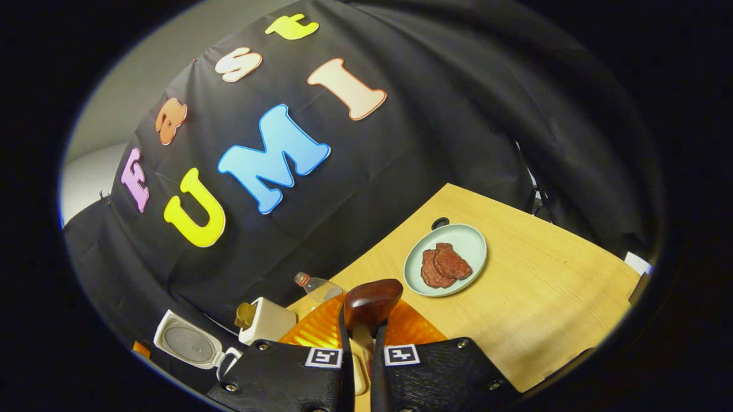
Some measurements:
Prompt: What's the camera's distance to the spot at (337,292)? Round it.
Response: Approximately 41 centimeters.

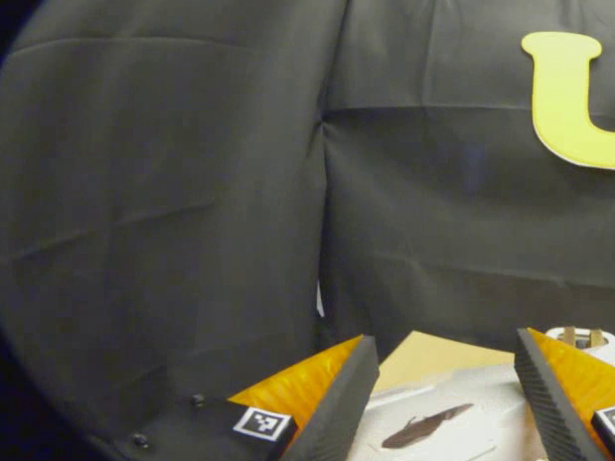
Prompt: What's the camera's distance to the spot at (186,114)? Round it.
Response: Approximately 61 centimeters.

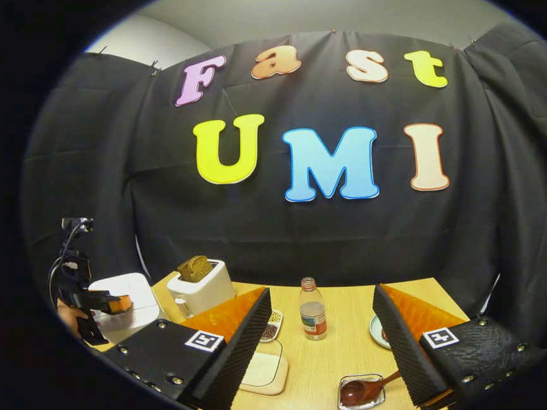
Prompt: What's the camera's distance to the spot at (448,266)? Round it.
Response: Approximately 61 centimeters.

